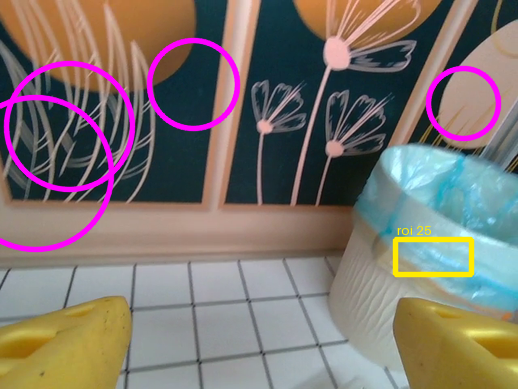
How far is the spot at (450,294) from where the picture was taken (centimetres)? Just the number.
38.8

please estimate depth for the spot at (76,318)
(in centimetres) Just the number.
7.7

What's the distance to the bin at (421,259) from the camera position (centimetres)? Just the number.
38.2

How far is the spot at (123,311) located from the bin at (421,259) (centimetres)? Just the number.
37.7

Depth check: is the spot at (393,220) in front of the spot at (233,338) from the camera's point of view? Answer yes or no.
yes

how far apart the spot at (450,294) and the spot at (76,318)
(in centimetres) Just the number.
42.8

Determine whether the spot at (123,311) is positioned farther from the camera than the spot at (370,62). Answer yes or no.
no

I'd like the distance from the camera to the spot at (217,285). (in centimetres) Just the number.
59.5

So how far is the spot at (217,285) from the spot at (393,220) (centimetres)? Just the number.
34.0

